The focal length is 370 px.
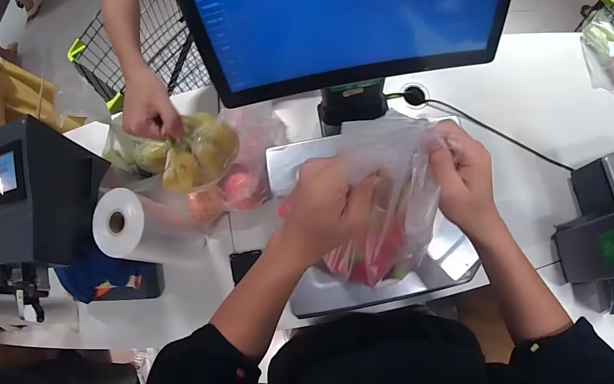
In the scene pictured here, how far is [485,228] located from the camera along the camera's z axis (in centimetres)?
31.9

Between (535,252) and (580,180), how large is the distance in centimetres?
21.2

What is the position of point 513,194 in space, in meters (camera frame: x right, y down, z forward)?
(0.448, 0.010, 0.713)

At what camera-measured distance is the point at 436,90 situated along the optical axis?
30.82 inches

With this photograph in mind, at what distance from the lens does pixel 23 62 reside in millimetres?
1329

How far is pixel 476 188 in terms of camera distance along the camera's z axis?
0.30 meters

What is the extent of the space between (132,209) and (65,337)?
47.2 cm

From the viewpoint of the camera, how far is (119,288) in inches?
26.94

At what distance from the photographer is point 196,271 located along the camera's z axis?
0.76m

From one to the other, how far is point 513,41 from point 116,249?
1.02m

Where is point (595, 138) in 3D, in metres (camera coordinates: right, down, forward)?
(0.716, -0.129, 0.706)

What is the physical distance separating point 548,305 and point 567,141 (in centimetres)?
59.4

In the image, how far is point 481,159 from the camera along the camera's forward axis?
11.60 inches

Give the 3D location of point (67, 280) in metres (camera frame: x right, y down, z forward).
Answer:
(-0.517, 0.188, 0.645)

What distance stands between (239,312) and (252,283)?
38 millimetres

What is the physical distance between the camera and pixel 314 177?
30.0cm

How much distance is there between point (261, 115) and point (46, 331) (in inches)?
29.88

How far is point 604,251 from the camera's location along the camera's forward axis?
0.48 meters
